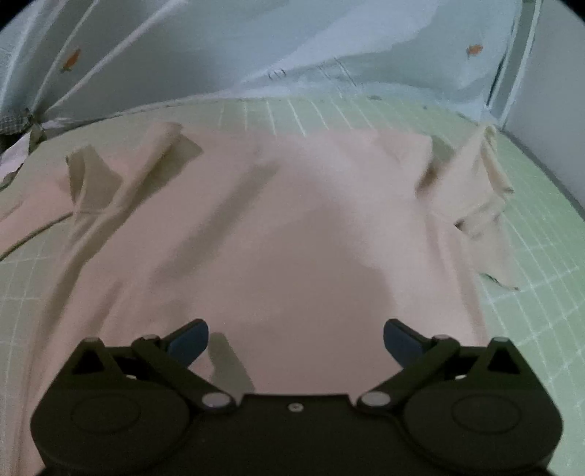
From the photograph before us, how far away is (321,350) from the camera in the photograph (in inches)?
6.08

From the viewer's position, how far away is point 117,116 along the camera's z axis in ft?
1.230

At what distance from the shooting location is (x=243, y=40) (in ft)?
1.100

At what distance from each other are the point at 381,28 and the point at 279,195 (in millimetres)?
388

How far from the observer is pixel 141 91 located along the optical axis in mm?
359

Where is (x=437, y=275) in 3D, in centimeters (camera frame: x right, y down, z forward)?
(11.2, 1.6, 19.9)

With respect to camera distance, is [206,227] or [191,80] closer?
[206,227]

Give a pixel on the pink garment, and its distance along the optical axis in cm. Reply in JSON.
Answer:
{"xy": [293, 220], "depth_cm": 21.8}

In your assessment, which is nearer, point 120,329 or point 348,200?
point 120,329

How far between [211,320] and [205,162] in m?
0.180

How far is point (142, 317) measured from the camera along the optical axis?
0.508 feet

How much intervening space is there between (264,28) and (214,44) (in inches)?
3.39

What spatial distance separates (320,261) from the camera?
19.6 cm

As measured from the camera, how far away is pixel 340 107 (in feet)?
1.342

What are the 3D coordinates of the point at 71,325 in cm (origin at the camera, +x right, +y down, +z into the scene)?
(-16.6, 5.2, 14.3)

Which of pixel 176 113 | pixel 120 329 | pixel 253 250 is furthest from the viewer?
pixel 176 113

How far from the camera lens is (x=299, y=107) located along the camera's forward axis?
15.43 inches

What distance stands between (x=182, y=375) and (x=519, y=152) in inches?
28.66
